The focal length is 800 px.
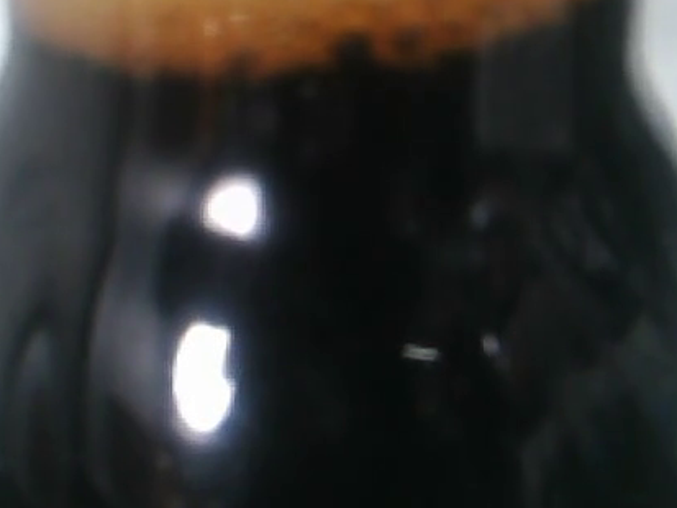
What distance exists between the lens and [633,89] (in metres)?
0.370

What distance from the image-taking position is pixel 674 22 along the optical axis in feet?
1.346

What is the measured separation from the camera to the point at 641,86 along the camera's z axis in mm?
369

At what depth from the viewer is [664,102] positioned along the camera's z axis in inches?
13.60
